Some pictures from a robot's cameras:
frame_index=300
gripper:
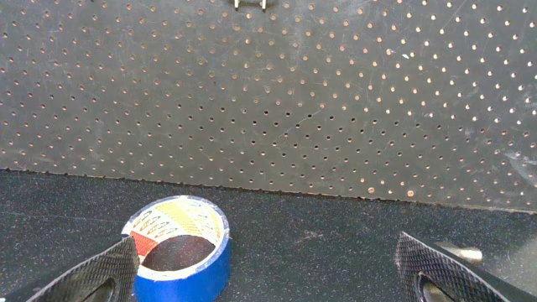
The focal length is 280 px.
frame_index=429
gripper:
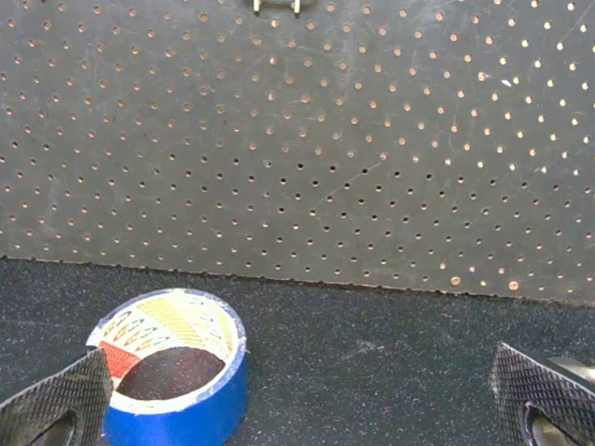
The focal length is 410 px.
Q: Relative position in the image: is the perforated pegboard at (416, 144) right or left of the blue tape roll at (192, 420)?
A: right
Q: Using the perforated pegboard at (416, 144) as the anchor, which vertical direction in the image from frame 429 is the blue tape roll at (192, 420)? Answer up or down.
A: down
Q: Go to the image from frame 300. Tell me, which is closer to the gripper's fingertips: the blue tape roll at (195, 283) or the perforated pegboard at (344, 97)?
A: the blue tape roll
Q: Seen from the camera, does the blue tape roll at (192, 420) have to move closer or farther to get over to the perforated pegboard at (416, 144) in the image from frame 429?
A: farther
